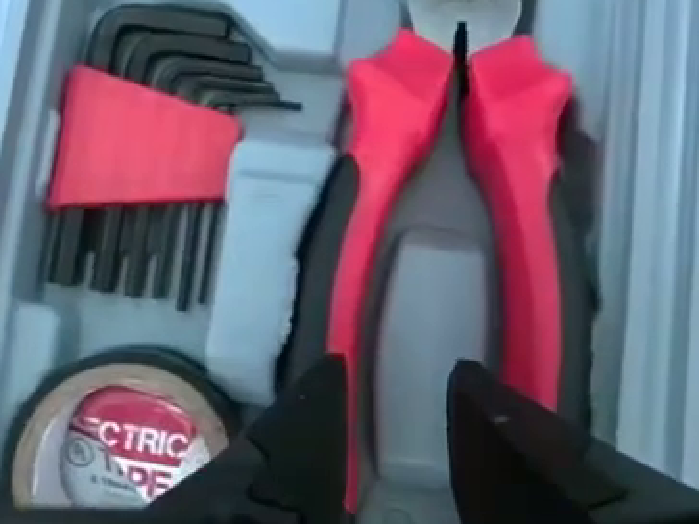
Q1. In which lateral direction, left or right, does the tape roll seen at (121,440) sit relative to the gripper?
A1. Left

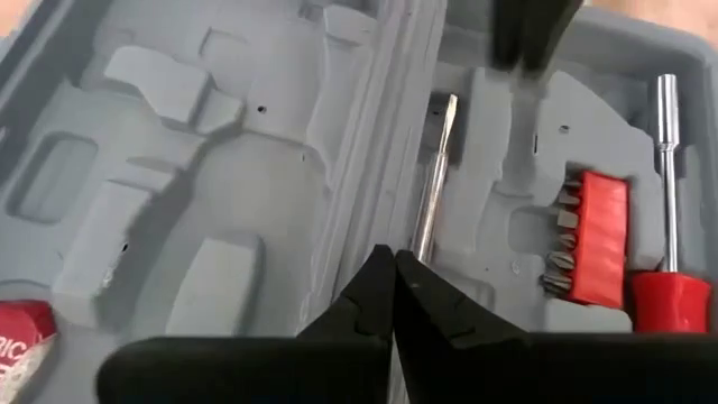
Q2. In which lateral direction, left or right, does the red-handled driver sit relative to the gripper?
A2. Right

